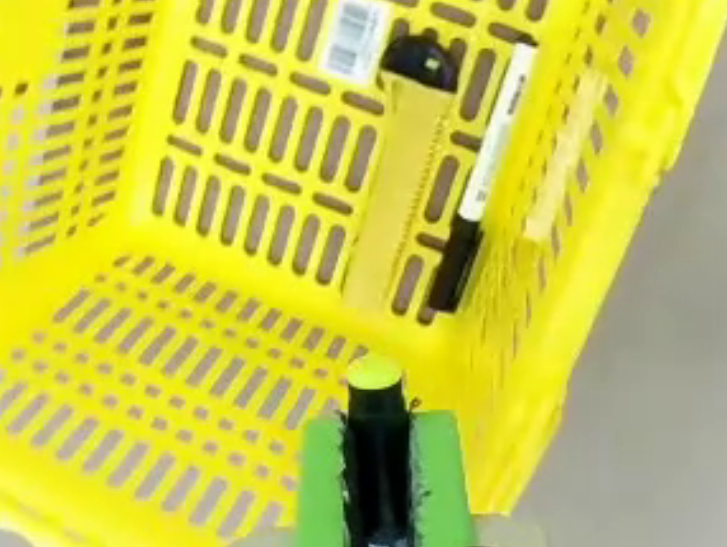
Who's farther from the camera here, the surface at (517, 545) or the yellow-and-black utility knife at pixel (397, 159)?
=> the yellow-and-black utility knife at pixel (397, 159)
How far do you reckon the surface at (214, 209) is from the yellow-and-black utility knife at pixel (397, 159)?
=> roughly 0.108 m
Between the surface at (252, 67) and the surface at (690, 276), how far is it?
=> roughly 0.236 m
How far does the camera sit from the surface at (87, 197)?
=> roughly 0.441 m
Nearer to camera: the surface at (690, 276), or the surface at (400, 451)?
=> the surface at (400, 451)
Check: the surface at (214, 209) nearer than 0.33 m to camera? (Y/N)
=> N
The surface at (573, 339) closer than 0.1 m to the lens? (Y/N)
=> N
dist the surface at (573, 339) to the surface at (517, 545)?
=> roughly 0.144 m
